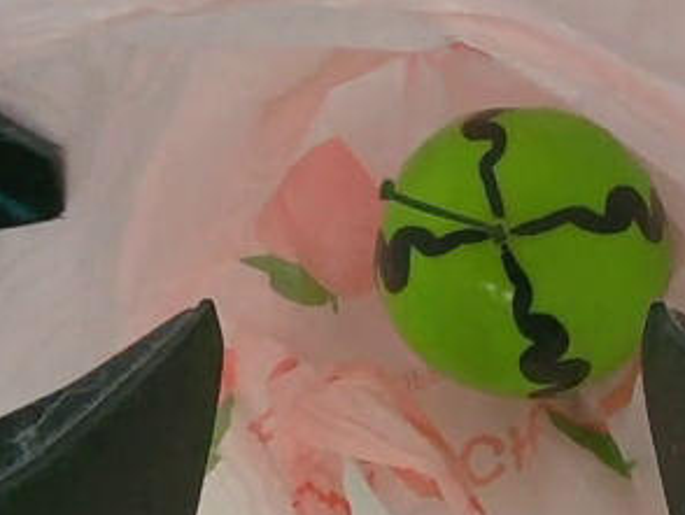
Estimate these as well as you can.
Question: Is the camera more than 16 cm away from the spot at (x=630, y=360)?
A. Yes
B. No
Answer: A. Yes

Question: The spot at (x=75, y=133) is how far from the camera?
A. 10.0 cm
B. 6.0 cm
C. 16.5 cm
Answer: C. 16.5 cm

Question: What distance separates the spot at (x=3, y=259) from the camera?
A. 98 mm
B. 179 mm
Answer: B. 179 mm

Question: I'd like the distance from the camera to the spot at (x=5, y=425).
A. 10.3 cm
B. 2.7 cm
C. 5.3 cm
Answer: A. 10.3 cm

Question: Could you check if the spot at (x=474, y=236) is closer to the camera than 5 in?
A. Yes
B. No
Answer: B. No

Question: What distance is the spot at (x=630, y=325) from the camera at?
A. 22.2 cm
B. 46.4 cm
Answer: A. 22.2 cm

